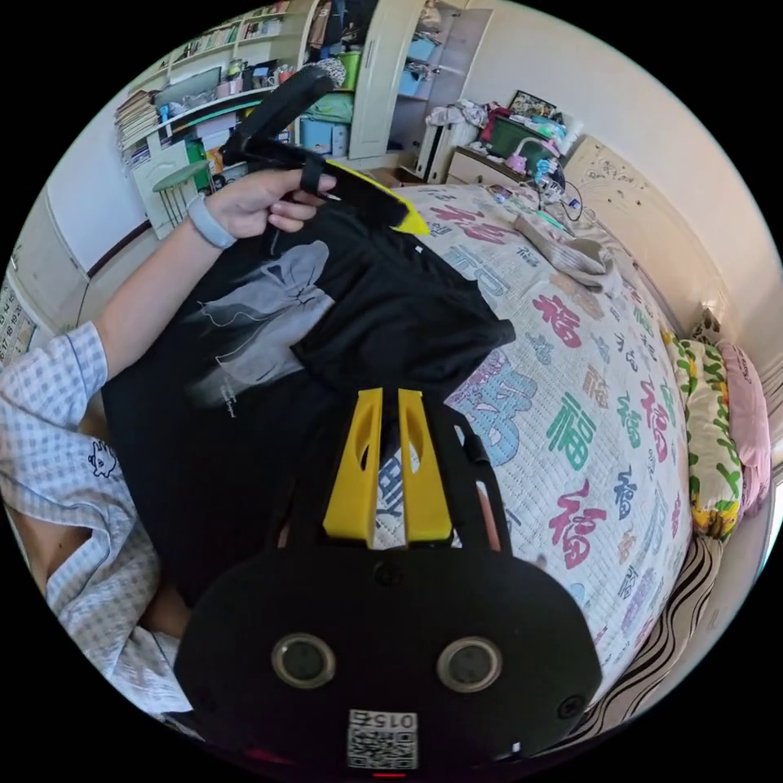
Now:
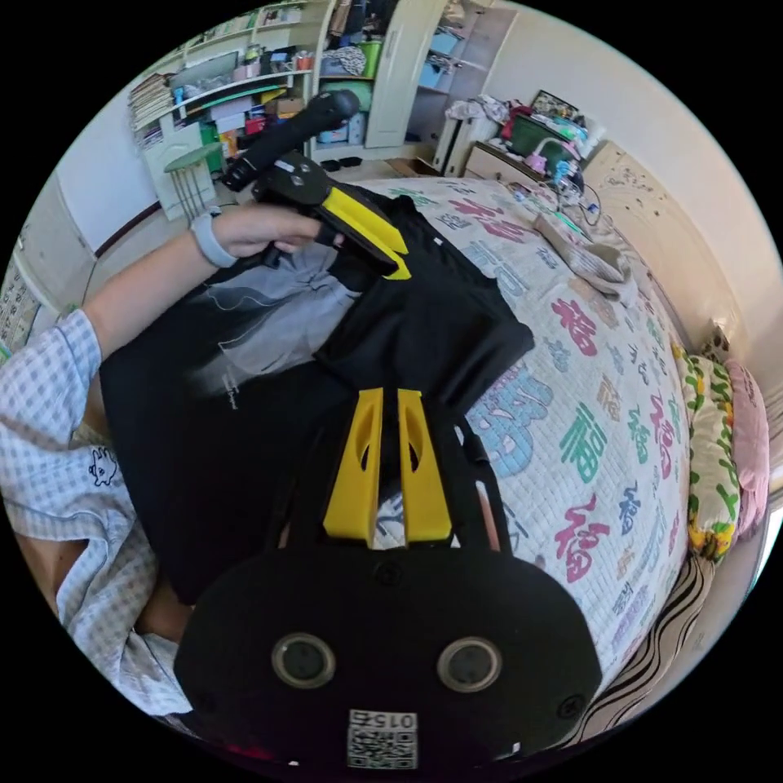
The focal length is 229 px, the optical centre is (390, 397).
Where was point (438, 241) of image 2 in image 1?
[419, 249]
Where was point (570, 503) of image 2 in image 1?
[562, 490]
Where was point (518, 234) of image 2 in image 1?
[498, 236]
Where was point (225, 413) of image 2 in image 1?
[224, 421]
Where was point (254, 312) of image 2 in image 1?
[247, 327]
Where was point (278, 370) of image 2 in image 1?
[272, 379]
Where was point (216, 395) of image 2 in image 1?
[215, 405]
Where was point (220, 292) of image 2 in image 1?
[215, 310]
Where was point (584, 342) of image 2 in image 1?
[568, 334]
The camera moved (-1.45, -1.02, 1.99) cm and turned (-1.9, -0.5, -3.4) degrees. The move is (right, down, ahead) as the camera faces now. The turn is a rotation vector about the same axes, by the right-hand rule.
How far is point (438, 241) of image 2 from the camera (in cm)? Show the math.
Match in image 1: (419, 249)
Lens distortion: too large to triangulate
Depth ≈ 40.1 cm
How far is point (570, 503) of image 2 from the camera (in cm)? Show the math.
Match in image 1: (562, 490)
Lens distortion: too large to triangulate
Depth ≈ 28.3 cm
